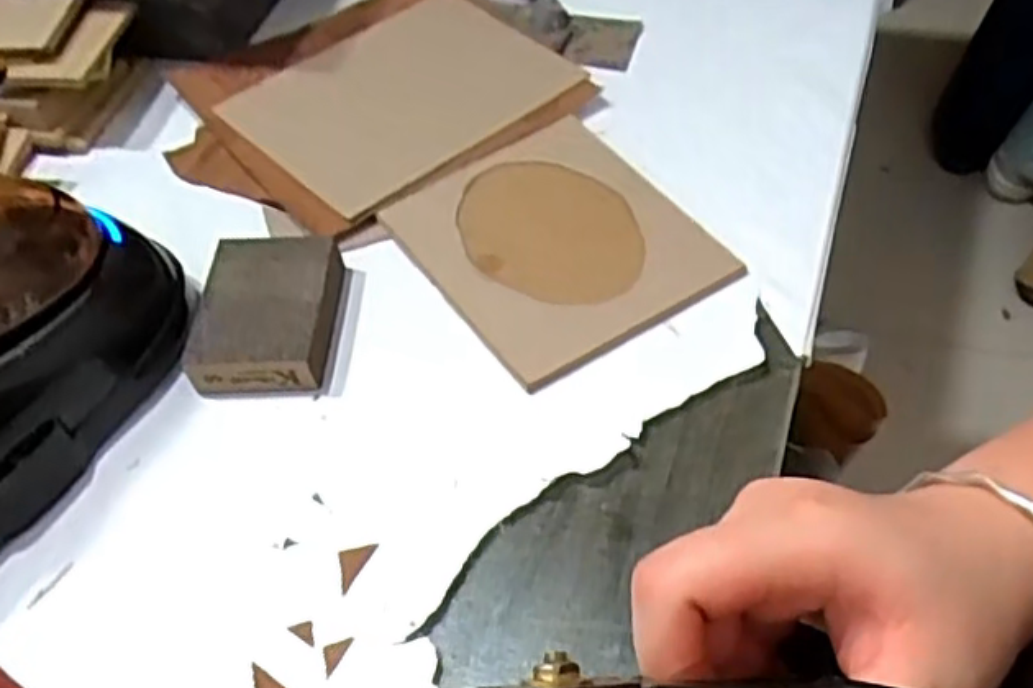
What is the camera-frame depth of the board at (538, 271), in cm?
56.8
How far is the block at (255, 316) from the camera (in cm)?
54.1
